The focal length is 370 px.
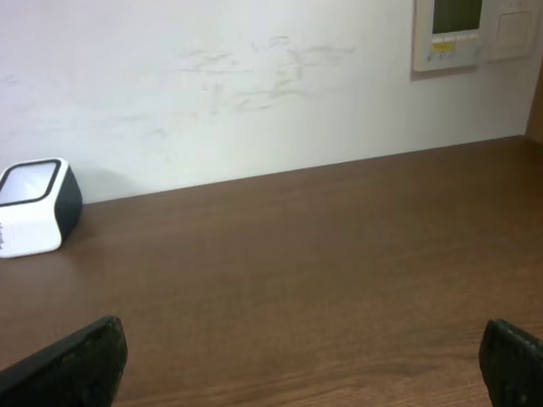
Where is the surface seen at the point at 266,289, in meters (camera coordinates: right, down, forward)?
(-0.004, 0.088, 0.377)

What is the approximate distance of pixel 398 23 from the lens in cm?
55.5

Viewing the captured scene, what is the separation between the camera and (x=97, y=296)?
0.406 m

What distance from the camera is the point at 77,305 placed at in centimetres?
39.7

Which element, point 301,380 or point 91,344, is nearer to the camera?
point 91,344

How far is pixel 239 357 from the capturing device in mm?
306

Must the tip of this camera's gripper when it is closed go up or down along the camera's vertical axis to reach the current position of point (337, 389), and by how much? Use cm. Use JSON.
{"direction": "down", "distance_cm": 10.3}

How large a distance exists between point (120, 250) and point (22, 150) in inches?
9.92

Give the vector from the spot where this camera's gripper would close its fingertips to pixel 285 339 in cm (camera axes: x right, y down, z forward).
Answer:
(0.5, 8.2, 22.0)

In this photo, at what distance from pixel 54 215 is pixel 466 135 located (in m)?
0.678

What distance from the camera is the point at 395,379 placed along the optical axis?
10.48 inches

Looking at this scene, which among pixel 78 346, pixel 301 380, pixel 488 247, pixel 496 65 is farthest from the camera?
pixel 496 65

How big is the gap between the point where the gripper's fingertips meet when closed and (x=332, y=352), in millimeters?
224

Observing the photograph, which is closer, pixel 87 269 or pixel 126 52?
pixel 87 269

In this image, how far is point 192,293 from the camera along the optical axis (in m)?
0.389

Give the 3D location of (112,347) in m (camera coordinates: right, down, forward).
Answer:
(-0.039, 0.035, 0.093)

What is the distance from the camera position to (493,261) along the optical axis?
0.364m

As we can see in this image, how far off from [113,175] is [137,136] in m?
0.080

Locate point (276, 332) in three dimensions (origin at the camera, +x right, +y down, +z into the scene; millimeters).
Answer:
(5, 114, 324)

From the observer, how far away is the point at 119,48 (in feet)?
1.737

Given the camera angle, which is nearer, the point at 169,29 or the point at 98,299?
the point at 98,299

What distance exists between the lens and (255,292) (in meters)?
0.376

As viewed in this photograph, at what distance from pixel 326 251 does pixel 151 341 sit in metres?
0.202

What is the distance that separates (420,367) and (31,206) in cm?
48.2

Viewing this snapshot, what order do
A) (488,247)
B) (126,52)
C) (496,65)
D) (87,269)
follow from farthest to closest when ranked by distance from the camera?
(496,65), (126,52), (87,269), (488,247)

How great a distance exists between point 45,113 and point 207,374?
468 millimetres

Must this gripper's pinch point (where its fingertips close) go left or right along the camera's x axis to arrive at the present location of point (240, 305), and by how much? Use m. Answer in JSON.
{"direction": "left", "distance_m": 0.037}
